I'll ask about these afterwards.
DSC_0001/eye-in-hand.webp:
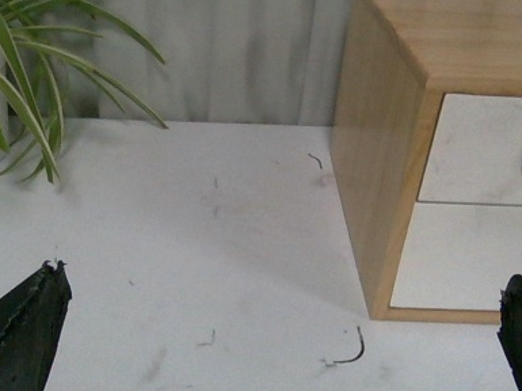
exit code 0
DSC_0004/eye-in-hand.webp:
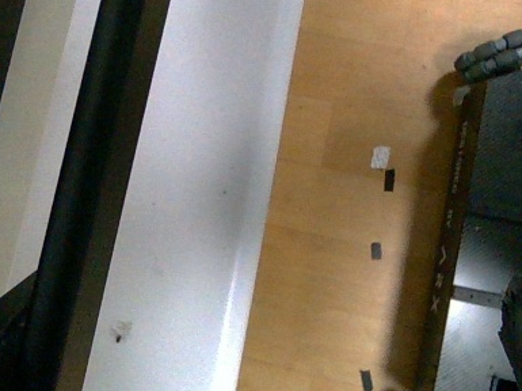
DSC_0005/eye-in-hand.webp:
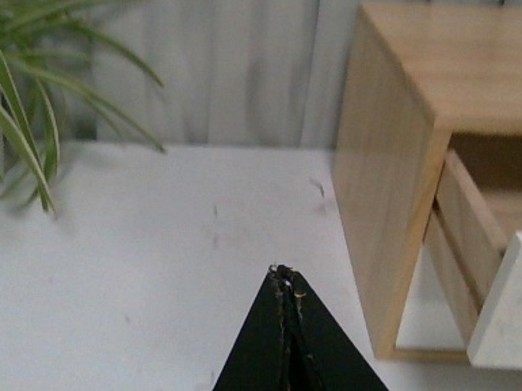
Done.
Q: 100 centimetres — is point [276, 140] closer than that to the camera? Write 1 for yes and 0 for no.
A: 1
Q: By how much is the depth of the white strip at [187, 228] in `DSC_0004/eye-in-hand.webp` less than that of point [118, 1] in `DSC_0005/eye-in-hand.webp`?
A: 33.3 centimetres
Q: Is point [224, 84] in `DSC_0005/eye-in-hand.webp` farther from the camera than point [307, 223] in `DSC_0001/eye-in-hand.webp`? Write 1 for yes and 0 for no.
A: 1
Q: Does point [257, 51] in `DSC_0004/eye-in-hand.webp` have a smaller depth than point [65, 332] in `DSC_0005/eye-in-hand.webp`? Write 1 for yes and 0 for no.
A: 1
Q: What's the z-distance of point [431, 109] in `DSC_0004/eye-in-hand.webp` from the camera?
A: 96.0 centimetres
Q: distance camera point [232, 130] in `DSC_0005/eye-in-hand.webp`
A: 69.1 centimetres
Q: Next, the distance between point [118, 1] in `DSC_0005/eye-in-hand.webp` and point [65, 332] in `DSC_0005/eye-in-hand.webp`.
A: 35.4 centimetres
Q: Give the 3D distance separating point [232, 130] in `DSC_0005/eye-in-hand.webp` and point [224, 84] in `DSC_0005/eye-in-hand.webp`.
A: 6.7 centimetres
